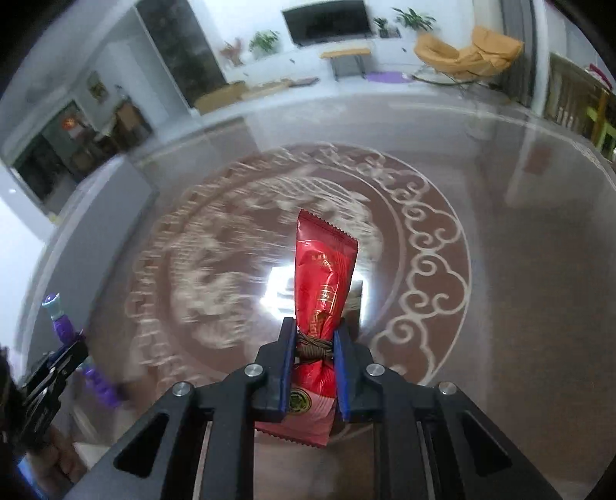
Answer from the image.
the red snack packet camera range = 4.4 inches.
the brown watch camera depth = Not in frame.
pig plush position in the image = Not in frame.
